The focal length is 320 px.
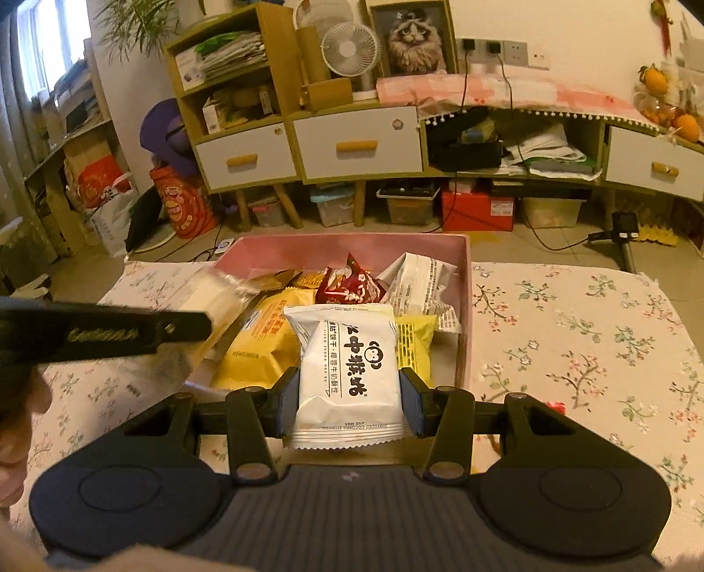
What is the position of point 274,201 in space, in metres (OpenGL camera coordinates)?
(-0.266, 0.351, -1.119)

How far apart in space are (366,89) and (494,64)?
0.45m

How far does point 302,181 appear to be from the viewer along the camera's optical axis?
106.5 cm

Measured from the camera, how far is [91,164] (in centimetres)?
112.6

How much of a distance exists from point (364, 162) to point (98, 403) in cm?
87.9

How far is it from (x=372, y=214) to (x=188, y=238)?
0.81 m

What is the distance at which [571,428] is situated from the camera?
2.39 inches

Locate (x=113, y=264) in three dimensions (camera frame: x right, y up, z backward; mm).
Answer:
(-1173, 172, -1322)

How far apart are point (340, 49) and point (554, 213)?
833mm

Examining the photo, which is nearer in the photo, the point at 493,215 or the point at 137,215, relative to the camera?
the point at 493,215

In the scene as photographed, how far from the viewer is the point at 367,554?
0.116 feet

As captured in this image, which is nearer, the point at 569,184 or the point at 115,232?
the point at 569,184

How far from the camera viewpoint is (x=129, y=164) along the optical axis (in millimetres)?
1404

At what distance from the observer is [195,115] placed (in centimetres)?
93.5

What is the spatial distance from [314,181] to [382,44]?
54.1cm

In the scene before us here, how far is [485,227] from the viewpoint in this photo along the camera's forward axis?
3.073 ft

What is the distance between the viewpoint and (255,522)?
0.134 feet

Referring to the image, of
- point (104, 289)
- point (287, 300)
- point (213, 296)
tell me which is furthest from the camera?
point (104, 289)

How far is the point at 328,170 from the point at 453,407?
96.4 centimetres

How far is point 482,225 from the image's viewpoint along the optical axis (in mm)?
935

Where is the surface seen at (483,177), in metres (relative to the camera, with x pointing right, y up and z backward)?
(0.415, 0.375, -0.901)

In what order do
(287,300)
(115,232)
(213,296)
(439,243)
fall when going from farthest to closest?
(115,232) > (439,243) > (287,300) > (213,296)

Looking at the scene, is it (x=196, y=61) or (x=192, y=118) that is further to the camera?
(x=192, y=118)
